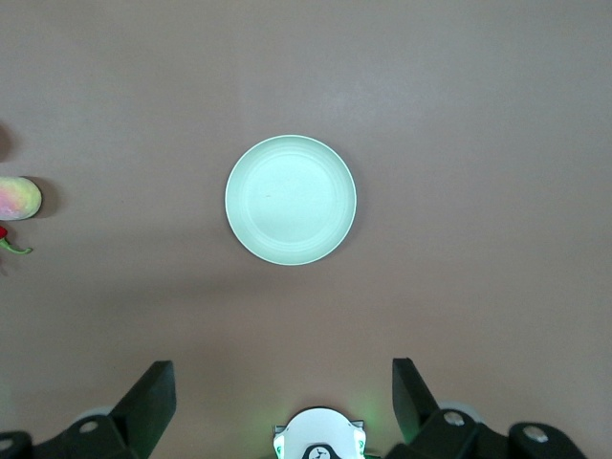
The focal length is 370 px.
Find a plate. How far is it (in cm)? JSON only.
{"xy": [290, 191], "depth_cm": 65.2}
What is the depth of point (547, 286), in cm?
69.7
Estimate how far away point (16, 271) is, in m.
0.678
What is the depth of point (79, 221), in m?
0.661
